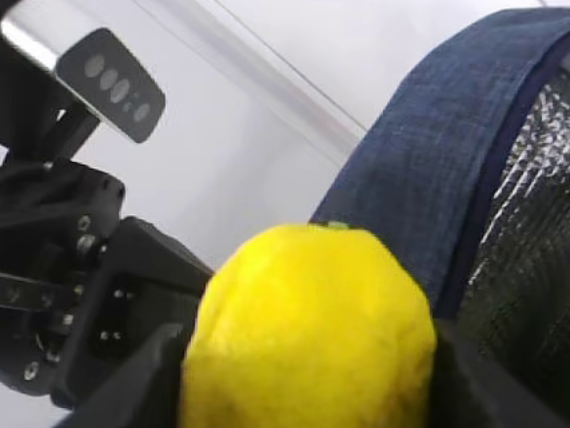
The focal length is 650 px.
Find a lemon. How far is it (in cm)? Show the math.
Pixel: (306, 395)
Opposite edges: (180, 394), (425, 410)
Size in pixels = sqrt((425 - 180)**2 + (410 - 394)**2) = 246 px
Physical size ~ 3.9 cm
Distance from the camera = focal length * physical size / size in pixels = 650 * 3.9 / 246 = 10.3 cm
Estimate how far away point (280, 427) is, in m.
0.094
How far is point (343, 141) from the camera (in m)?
0.958
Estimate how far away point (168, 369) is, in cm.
10.0
